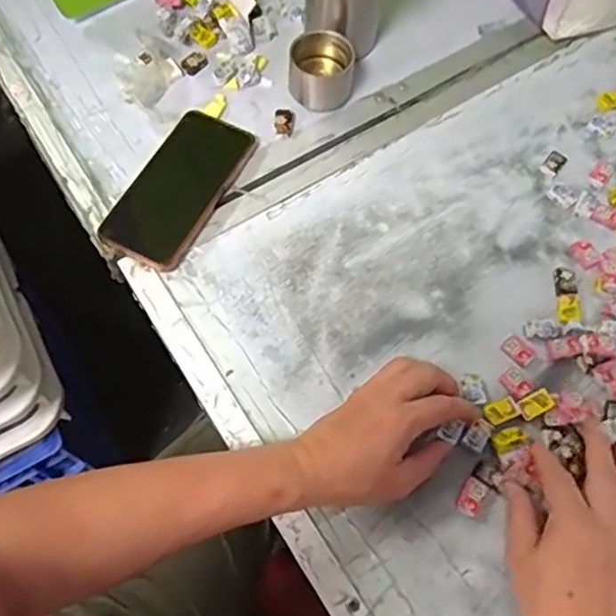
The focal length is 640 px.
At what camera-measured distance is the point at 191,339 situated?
544mm

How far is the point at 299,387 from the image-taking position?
0.54 metres

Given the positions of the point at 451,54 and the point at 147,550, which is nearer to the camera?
the point at 147,550

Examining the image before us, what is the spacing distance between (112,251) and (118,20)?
264 millimetres

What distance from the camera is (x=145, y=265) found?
570 millimetres

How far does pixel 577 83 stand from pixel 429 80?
0.15 meters

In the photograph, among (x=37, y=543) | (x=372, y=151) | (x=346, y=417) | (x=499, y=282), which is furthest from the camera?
(x=372, y=151)

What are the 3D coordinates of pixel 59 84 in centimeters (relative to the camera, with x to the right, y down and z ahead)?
(-25.3, -22.7, 64.7)

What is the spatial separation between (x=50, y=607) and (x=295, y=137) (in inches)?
17.75

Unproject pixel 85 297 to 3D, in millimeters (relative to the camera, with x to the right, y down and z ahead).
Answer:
(-391, -18, 1117)

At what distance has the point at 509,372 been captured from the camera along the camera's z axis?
21.05 inches

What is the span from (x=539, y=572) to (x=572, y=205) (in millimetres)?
343

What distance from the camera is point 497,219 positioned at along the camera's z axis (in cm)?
59.9

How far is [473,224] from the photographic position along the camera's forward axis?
596 mm

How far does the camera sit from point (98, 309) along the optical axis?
3.655ft

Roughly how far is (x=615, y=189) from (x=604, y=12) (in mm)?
197

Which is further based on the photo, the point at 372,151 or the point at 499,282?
the point at 372,151

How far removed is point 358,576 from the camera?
47.2cm

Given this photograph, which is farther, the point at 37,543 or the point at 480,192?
the point at 480,192

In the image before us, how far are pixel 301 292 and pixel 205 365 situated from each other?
10.5 centimetres

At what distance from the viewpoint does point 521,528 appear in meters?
0.44

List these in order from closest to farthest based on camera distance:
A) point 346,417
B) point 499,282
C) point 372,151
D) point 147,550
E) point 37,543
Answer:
point 37,543 → point 147,550 → point 346,417 → point 499,282 → point 372,151

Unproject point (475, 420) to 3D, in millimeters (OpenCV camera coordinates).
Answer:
(134, 90, 510)
